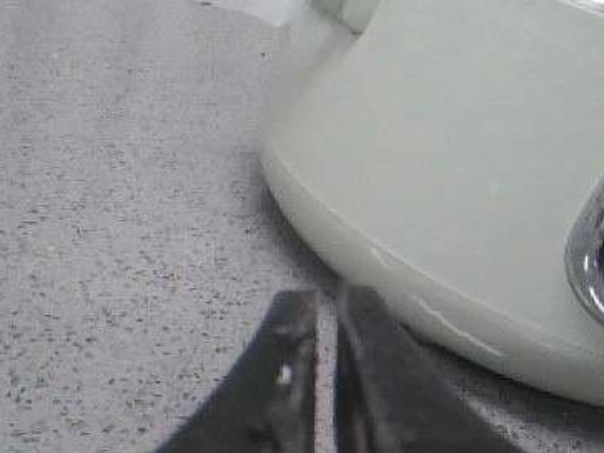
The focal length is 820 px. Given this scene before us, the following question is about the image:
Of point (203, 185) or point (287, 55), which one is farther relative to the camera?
point (203, 185)

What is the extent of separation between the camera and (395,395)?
8.3 centimetres

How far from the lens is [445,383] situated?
0.283 feet

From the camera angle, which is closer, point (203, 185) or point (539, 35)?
point (539, 35)

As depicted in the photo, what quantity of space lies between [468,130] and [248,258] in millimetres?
113

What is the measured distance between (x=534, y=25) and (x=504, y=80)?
0.72 inches

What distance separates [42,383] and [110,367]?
0.068ft

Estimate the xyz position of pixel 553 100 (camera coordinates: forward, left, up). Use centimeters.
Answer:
(23.9, -7.5, 3.7)

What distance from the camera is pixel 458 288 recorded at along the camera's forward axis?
0.873 feet

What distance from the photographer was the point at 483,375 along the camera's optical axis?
1.008 ft

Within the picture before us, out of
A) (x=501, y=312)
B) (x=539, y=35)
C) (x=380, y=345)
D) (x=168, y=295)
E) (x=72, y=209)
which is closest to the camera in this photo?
(x=380, y=345)

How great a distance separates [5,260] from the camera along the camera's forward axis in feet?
0.905

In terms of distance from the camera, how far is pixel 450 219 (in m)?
0.261

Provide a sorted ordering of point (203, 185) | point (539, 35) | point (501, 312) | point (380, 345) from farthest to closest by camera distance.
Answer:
point (203, 185)
point (501, 312)
point (539, 35)
point (380, 345)

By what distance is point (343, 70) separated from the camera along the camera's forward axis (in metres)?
0.282

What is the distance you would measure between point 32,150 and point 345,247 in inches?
5.79

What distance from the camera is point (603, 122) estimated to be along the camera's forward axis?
237mm

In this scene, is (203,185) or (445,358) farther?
(203,185)

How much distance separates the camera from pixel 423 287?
0.272m

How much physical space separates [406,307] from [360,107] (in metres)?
0.070

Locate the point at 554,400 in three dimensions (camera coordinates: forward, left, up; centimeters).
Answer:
(31.0, -9.4, -6.4)

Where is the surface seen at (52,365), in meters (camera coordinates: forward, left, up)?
(0.241, 0.071, -0.039)

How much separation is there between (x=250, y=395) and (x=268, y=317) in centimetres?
1.9
